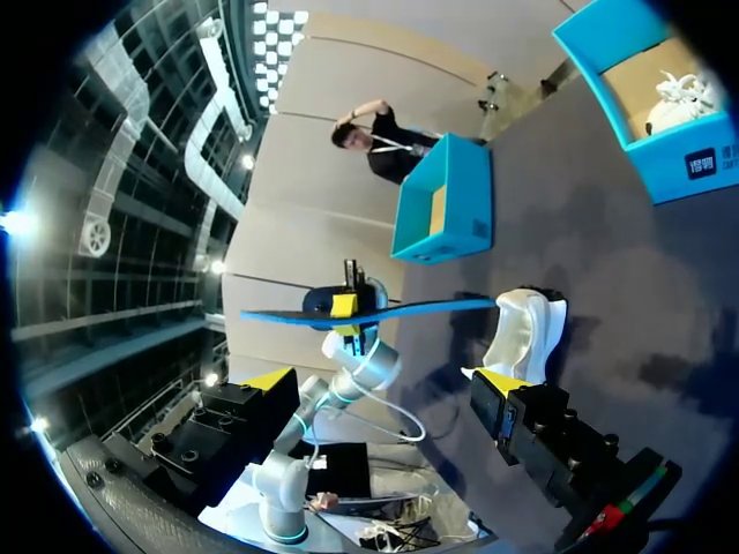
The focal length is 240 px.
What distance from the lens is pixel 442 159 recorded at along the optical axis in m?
0.662

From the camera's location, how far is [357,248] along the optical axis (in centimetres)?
192.0

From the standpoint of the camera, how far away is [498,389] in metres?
0.080

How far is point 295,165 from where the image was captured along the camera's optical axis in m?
1.732

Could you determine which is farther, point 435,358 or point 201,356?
point 201,356

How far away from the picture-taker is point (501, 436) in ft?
0.230

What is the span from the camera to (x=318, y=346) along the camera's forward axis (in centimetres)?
191.0

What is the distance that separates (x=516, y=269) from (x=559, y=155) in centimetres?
26.4

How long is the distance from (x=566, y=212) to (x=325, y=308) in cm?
44.7

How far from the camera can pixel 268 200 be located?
1.762 metres

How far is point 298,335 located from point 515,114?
2.516 m

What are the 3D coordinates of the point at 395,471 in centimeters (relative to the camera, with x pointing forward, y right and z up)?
(107.3, 5.2, -105.7)

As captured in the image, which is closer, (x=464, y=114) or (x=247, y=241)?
(x=247, y=241)

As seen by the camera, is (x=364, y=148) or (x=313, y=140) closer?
(x=364, y=148)

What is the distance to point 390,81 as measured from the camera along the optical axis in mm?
1580

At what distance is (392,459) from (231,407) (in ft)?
4.807

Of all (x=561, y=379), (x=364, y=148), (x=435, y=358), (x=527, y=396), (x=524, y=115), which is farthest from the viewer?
(x=364, y=148)

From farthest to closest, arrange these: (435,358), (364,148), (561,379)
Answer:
1. (364,148)
2. (435,358)
3. (561,379)

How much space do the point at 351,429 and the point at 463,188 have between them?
6.897 feet

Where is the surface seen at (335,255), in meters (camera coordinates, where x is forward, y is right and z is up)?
(1.847, -0.392, 0.219)

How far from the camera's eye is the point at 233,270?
1.543 m

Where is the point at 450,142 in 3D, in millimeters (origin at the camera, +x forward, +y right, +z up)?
(536, 167, 365)

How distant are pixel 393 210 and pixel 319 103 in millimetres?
1174
